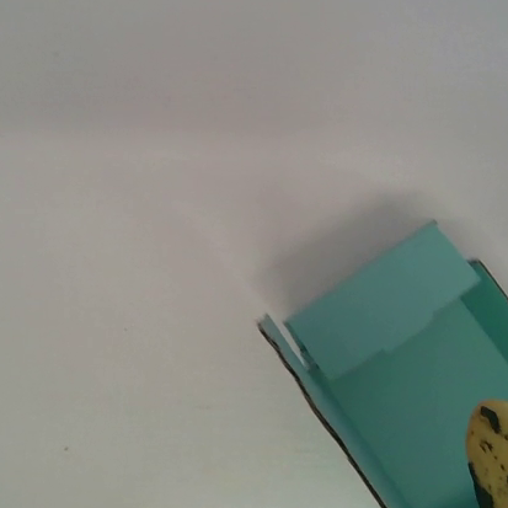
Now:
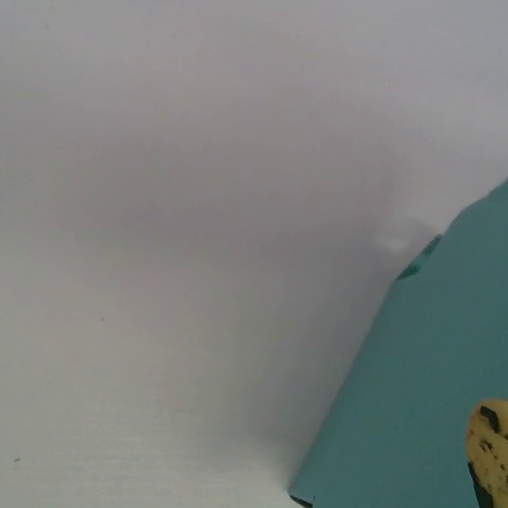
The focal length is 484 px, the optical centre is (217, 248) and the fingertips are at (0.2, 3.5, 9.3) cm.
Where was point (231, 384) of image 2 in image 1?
[244, 380]
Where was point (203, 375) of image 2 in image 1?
[217, 374]
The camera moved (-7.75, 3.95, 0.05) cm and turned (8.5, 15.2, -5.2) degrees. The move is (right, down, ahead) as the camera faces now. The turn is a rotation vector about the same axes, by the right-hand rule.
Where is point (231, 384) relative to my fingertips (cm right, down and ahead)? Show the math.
In image 1: (244, 380)
Lens distortion: small
With the camera's turn undone = (244, 380) rotated by (-8.5, -15.2, 5.2) degrees = (95, 462)
Shift in x = 95 − 231 = -136 px
Pixels from centre = 95 − 217 = -122 px
Depth = (focal length × move right − pixels from centre × move ahead) / shift = (484 × (-7.75) − (-122) × 0.05) / (-136) = (-3751 − (-6.1)) / (-136) = -3744.9 / (-136) = 27.5 cm
Right of the camera = (x − centre x) × depth / focal length = (231 − 217) × 27.5 / 484 = 0.8 cm
Down from the camera = (y − centre y) × depth / focal length = (384 − 248) × 27.5 / 484 = 7.7 cm
From the fingertips = (right, down, depth) − fingertips = (0.8, 7.7, 27.5) − (0.2, 3.5, 9.3) = (0.6, 4.2, 18.2) cm
Would the fingertips close on that exact spot? no
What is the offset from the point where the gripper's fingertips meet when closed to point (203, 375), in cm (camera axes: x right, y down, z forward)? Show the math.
In image 1: (217, 374)
Lens distortion: small
With the camera's turn undone = (217, 374) rotated by (-8.5, -15.2, 5.2) degrees = (66, 455)
Shift in x = 66 − 203 = -137 px
Pixels from centre = 66 − 217 = -151 px
Depth = (focal length × move right − pixels from centre × move ahead) / shift = (484 × (-7.75) − (-151) × 0.05) / (-137) = (-3751 − (-7.55)) / (-137) = -3743.45 / (-137) = 27.3 cm
Right of the camera = (x − centre x) × depth / focal length = (203 − 217) × 27.3 / 484 = -0.8 cm
Down from the camera = (y − centre y) × depth / focal length = (375 − 248) × 27.3 / 484 = 7.2 cm
From the fingertips = (right, down, depth) − fingertips = (-0.8, 7.2, 27.3) − (0.2, 3.5, 9.3) = (-1.0, 3.7, 18.0) cm
Would the fingertips close on that exact spot? no
